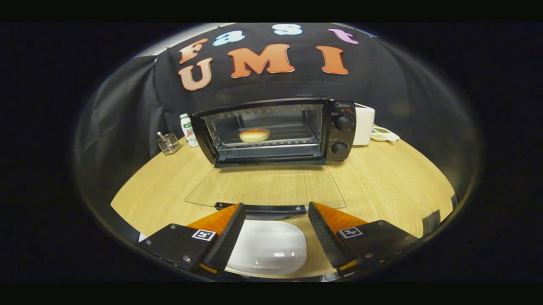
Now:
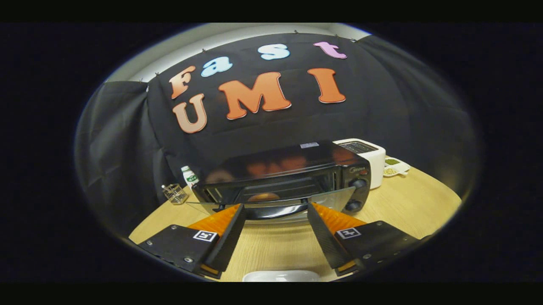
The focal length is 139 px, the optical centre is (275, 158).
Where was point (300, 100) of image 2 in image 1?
[304, 67]
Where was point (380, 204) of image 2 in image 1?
[367, 160]
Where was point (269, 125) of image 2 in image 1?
[270, 84]
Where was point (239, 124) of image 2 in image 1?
[242, 82]
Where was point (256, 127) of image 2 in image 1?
[257, 85]
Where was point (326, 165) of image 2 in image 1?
[315, 104]
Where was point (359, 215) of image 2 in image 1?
[345, 166]
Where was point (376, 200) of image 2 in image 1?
[363, 156]
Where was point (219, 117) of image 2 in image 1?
[223, 76]
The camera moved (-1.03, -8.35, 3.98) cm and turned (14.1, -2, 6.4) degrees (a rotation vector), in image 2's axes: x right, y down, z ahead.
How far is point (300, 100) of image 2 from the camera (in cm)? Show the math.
Match in image 1: (304, 67)
Lens distortion: too large to triangulate
Depth by eye ≈ 70.1 cm
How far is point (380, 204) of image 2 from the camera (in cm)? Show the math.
Match in image 1: (367, 160)
Lens distortion: too large to triangulate
Depth by eye ≈ 27.3 cm
